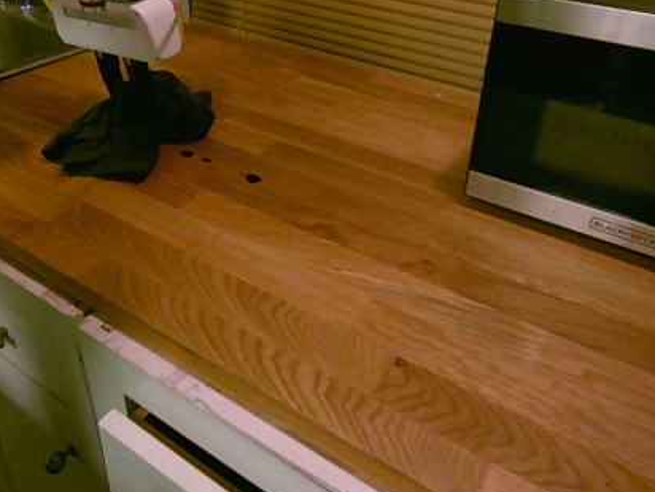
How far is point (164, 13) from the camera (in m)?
0.69
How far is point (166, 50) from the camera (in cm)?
69.8
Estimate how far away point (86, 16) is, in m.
0.76
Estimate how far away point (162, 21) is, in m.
0.69
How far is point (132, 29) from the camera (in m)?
0.71
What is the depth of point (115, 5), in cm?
69.0
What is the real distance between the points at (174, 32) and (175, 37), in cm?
0.6
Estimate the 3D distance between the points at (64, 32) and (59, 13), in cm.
2.5
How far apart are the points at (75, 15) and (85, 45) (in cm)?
3.8
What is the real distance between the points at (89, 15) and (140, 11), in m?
0.11
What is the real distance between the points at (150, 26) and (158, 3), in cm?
2.8
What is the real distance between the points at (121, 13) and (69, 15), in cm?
11.5
